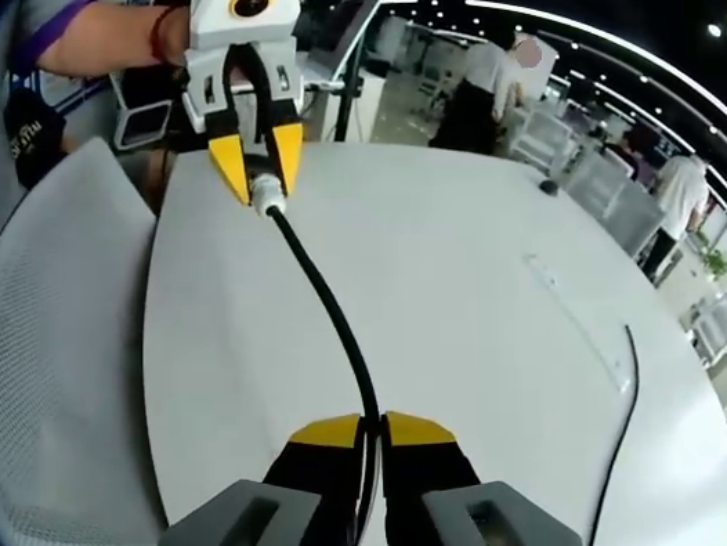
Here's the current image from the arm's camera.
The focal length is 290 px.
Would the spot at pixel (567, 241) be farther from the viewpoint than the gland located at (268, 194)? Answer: Yes.
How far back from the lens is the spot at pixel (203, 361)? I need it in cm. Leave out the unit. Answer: 23.7
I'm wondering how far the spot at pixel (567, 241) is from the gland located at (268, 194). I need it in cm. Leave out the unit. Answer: 69.0
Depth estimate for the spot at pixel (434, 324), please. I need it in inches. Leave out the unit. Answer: 13.0
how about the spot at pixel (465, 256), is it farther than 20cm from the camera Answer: Yes.
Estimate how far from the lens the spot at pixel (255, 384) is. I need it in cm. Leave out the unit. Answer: 23.6
